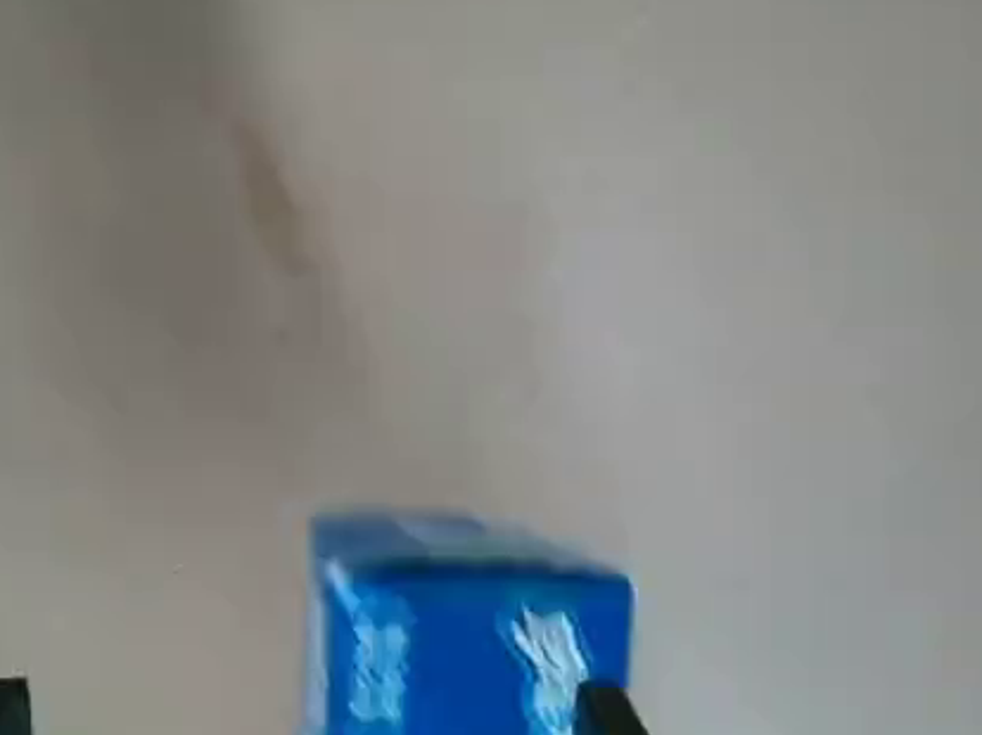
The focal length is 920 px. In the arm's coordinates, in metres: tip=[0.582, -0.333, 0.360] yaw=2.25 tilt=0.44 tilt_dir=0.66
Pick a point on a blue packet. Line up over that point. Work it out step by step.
Blue packet: pixel (456, 627)
Spot straight below the gripper: (357, 113)
Error right in the picture ≈ 0.028 m
Error up in the picture ≈ -0.018 m
Picture right, in the arm's axes = (cos(yaw), sin(yaw)) = (cos(2.25), sin(2.25)) = (-0.628, 0.778)
Picture up, in the arm's axes = (-sin(yaw), cos(yaw)) = (-0.778, -0.628)
Move = error right × picture right + error up × picture up = 0.028 × (-0.628, 0.778) + (-0.018) × (-0.778, -0.628) = (-0.004, 0.033) m
Target = tip + move = (0.582, -0.333) + (-0.004, 0.033) = (0.578, -0.300) m
Length of the move = √((-0.004)² + 0.033²) = 0.033 m
Lined up to begin with (within 0.02 m)? 0.033 ≥ 0.02, so no
